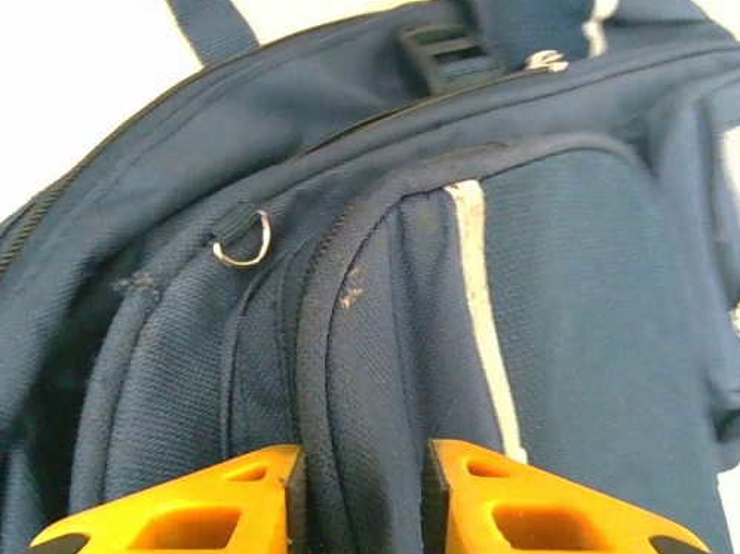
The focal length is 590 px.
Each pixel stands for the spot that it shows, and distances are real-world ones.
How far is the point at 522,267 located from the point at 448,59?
0.275 feet

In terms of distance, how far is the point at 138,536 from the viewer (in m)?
0.065

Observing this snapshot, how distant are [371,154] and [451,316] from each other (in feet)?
0.154

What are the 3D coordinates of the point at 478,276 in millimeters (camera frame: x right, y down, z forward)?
(25, 0, 133)

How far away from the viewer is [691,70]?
0.218m

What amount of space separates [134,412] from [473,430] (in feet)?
0.228

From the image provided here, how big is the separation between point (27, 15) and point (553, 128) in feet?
0.537

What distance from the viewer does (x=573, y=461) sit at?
15.1 centimetres

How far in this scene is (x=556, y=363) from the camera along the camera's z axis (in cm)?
14.8

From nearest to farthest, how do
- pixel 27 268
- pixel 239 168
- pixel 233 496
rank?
pixel 233 496 < pixel 27 268 < pixel 239 168

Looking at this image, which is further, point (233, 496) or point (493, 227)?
point (493, 227)

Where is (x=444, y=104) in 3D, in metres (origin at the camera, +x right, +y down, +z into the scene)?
(0.021, -0.048, 0.161)

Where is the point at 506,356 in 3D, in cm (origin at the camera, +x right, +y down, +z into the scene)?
(3.2, 1.9, 13.8)

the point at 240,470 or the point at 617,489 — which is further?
the point at 617,489

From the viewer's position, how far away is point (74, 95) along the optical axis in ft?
0.577

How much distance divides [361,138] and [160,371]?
0.074 metres

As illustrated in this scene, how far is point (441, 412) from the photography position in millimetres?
125

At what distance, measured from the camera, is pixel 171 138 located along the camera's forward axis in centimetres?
13.9

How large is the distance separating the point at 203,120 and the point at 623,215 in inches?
4.71

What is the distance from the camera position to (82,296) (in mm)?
122

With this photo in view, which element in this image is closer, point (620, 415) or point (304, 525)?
point (304, 525)

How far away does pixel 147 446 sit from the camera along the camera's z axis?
0.109m

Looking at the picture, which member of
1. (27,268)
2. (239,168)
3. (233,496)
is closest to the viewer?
(233,496)
